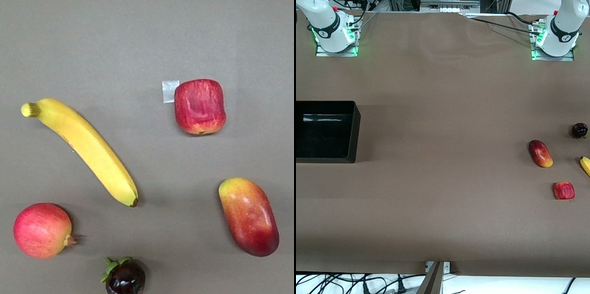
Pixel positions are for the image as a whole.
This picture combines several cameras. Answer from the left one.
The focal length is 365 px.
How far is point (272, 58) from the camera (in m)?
0.499
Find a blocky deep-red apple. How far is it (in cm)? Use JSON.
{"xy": [199, 106], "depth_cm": 46.1}
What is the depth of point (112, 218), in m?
0.551
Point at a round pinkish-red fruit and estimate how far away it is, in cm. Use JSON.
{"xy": [42, 230], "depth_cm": 49.0}
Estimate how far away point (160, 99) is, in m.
0.515
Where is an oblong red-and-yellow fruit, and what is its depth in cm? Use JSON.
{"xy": [249, 216], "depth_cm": 48.8}
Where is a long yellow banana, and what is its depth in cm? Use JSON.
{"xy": [87, 148], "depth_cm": 49.9}
